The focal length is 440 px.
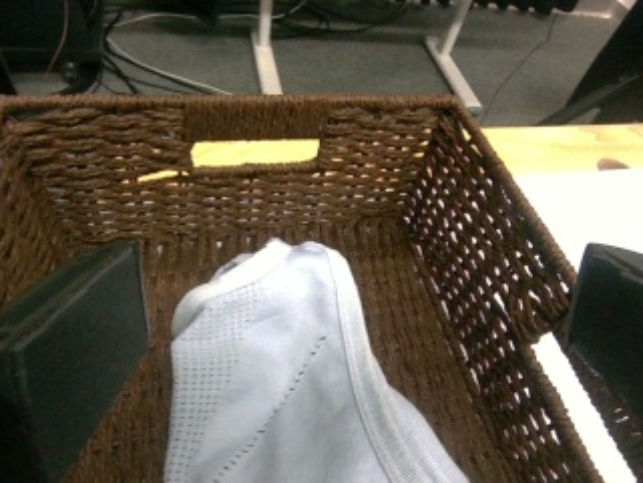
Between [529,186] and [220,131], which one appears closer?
[220,131]

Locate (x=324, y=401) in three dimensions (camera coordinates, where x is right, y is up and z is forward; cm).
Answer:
(0.1, -8.0, 21.7)

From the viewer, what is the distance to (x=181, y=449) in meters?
0.191

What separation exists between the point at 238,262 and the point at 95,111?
0.111 m

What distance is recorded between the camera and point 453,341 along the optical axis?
301 mm

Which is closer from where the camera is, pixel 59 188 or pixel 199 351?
pixel 199 351

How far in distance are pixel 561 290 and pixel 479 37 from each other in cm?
213.6

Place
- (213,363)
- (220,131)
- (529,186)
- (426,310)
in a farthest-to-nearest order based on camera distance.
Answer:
1. (529,186)
2. (426,310)
3. (220,131)
4. (213,363)

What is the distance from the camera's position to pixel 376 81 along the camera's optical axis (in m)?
1.643

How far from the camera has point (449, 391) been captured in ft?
0.918

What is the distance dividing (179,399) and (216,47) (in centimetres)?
166.5

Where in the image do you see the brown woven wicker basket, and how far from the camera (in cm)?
(493, 250), 25.4 cm

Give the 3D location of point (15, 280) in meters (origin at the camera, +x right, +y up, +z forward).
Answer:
(-0.150, -0.019, 0.211)

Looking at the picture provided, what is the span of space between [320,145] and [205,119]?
0.245 ft

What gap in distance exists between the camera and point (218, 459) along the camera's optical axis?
19.3 cm

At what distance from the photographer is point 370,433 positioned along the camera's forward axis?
19.0cm

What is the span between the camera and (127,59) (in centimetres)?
148.7

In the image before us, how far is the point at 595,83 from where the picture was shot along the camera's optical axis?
1421 mm
